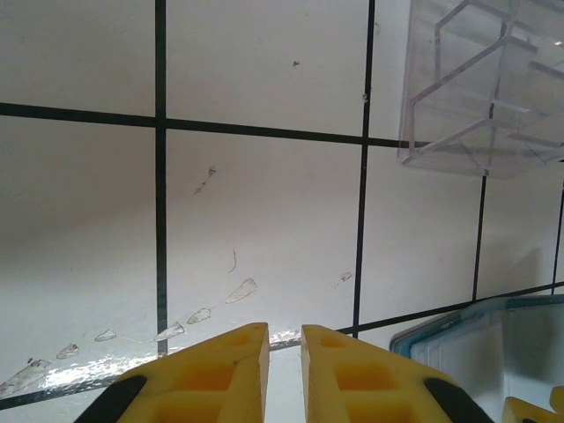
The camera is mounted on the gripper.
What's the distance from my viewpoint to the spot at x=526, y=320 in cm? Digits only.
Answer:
25.2
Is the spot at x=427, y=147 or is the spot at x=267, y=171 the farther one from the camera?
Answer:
spot at x=427, y=147
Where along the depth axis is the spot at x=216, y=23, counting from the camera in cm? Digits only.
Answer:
13.8
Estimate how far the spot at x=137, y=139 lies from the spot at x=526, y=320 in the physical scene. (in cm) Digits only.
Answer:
28.4
